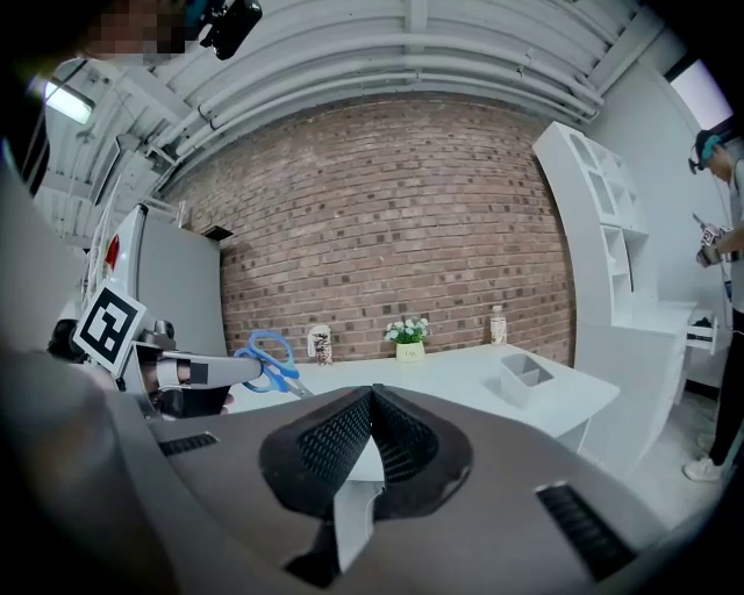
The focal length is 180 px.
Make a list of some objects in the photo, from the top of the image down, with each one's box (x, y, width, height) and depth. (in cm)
- clear plastic bottle: [491, 306, 16, 39]; 69.5 cm
- potted white flower: [385, 318, 44, 45]; 70.7 cm
- white divided box: [501, 354, 52, 54]; 31.2 cm

